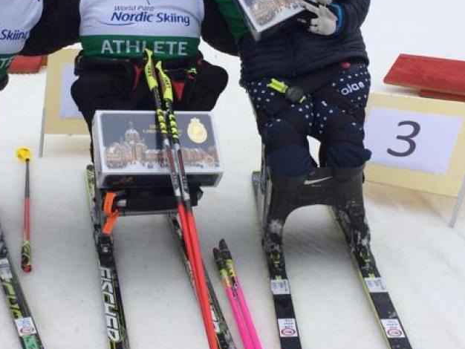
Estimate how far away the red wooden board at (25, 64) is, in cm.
635.2
